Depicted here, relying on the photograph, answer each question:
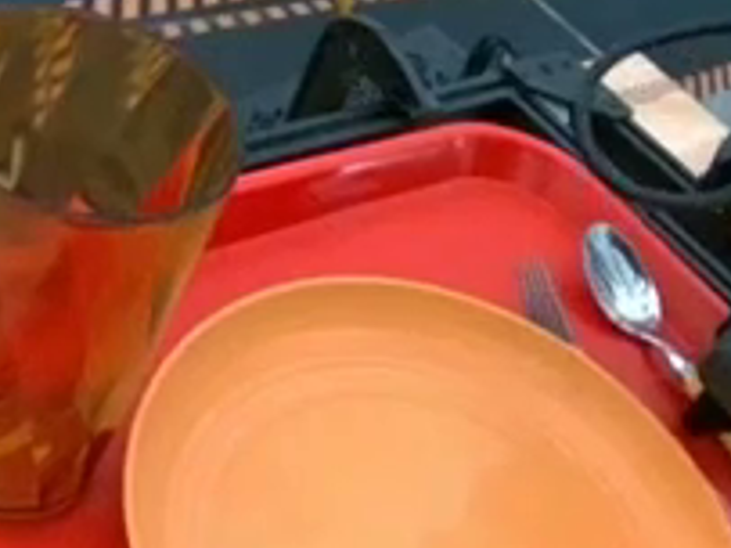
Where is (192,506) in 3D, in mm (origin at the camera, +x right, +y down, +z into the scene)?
(-62, 83, 409)

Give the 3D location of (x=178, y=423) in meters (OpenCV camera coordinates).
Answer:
(-0.069, 0.055, 0.421)

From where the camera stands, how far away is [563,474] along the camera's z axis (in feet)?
1.598

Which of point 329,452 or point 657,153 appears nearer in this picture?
point 329,452

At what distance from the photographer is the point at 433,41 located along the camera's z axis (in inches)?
52.97

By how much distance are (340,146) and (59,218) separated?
326mm

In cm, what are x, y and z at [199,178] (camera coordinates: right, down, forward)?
(-4.8, -2.6, 33.5)

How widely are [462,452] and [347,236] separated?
0.141 metres

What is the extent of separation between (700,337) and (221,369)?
272 millimetres

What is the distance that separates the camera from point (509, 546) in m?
0.456

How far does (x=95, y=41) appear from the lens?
1.135 ft

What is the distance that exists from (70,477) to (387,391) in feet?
0.501

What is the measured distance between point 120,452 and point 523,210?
11.54 inches

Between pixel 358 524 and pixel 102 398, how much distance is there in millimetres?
127

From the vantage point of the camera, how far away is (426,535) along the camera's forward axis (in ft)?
1.467

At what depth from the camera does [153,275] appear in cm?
31.6

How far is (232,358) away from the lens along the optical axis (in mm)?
456

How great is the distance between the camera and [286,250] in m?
0.555

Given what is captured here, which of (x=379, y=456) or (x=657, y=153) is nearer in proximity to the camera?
(x=379, y=456)

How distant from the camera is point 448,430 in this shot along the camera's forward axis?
1.602 feet
